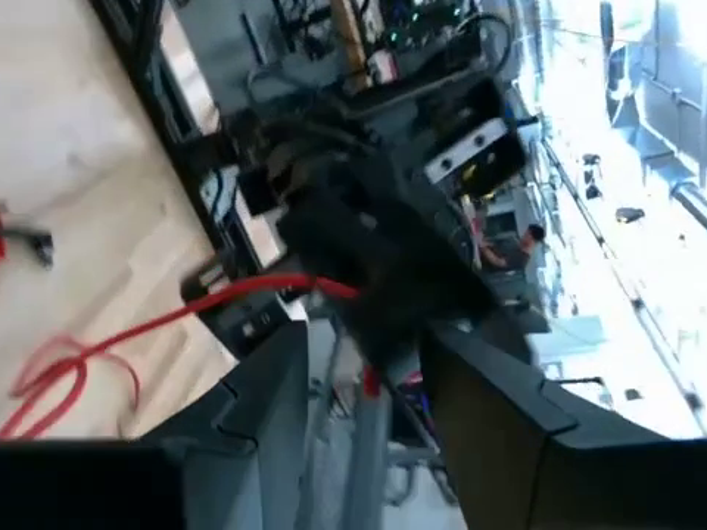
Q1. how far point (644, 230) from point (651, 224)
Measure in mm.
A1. 82 mm.

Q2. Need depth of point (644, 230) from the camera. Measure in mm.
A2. 4680 mm.

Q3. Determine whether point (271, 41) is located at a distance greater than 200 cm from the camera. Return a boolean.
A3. True

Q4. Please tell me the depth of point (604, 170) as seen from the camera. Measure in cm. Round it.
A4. 495 cm.

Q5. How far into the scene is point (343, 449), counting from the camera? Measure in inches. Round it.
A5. 72 in.

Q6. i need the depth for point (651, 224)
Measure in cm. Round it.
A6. 463 cm.

